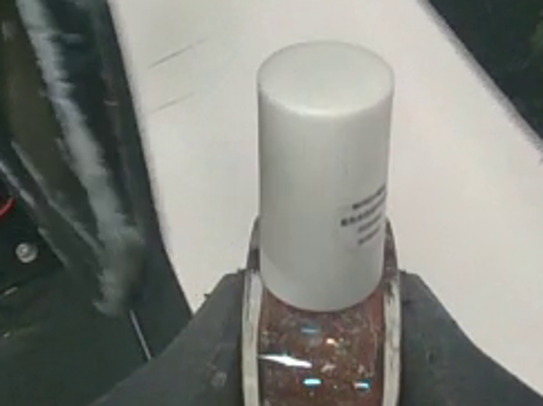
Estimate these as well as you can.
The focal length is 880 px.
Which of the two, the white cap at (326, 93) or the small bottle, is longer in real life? the small bottle
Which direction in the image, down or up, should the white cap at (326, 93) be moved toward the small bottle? down
